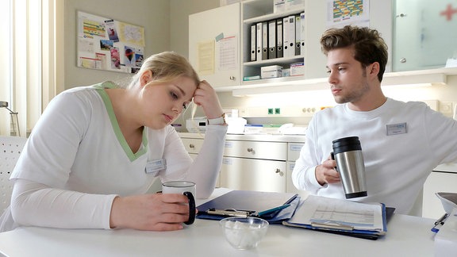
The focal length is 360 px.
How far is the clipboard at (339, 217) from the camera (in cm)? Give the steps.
Opposite edges: (282, 223), (394, 209)
Actual size ≈ 27.4 cm
Apparent size = sqrt((394 - 282)^2 + (223 - 209)^2) = 113 px
Depth = focal length * actual size / apparent size = 360 * 27.4 / 113 = 87.3 cm
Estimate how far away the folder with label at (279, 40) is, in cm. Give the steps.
Opposite edges: (279, 18), (279, 57)
Actual size ≈ 33.0 cm
Apparent size = 57 - 18 = 39 px
Depth = focal length * actual size / apparent size = 360 * 33.0 / 39 = 304.6 cm
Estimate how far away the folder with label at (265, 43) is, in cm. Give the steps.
Opposite edges: (265, 22), (265, 59)
Actual size ≈ 32.4 cm
Apparent size = 59 - 22 = 37 px
Depth = focal length * actual size / apparent size = 360 * 32.4 / 37 = 315.2 cm
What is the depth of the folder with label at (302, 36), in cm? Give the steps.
Opposite edges: (302, 12), (302, 55)
Actual size ≈ 34.4 cm
Apparent size = 55 - 12 = 43 px
Depth = focal length * actual size / apparent size = 360 * 34.4 / 43 = 288.0 cm
